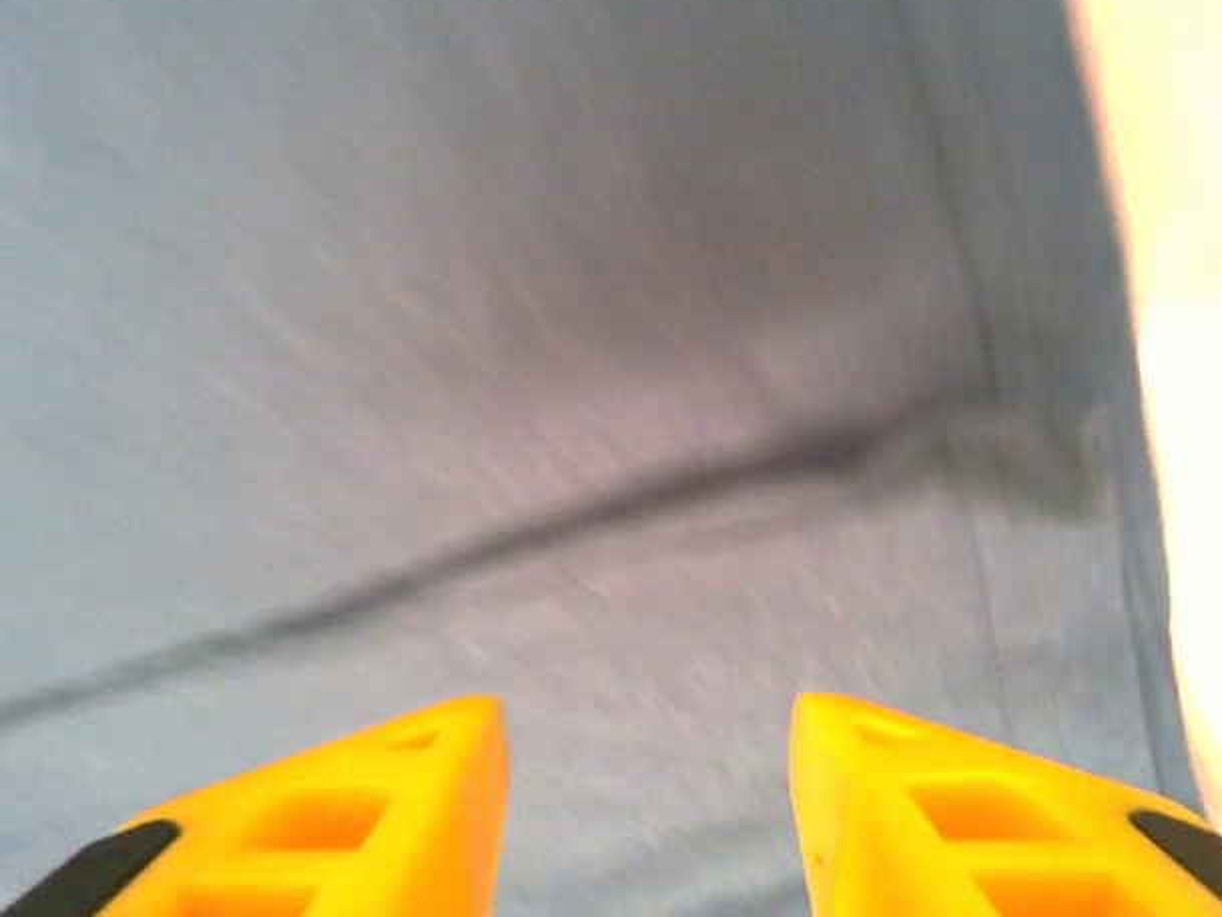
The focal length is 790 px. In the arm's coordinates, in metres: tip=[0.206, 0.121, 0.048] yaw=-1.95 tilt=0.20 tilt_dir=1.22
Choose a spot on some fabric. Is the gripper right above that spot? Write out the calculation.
Fabric: pixel (613, 344)
Going straight down, the gripper lands at: (697, 523)
Gap right in the image ≈ -0.014 m
Gap up in the image ≈ 0.031 m
Image right, in the arm's axes = (cos(yaw), sin(yaw)) = (cos(-1.95), sin(-1.95)) = (-0.370, -0.929)
Image up, in the arm's axes = (-sin(yaw), cos(yaw)) = (0.929, -0.370)
Move = gap right × image right + gap up × image up = -0.014 × (-0.370, -0.929) + 0.031 × (0.929, -0.370) = (0.034, 0.002) m
Goal = tip + move = (0.206, 0.121) + (0.034, 0.002) = (0.240, 0.123) m
Length of the move = √(0.034² + 0.002²) = 0.034 m
Lined up (within 0.02 m)? 0.034 ≥ 0.02, so no
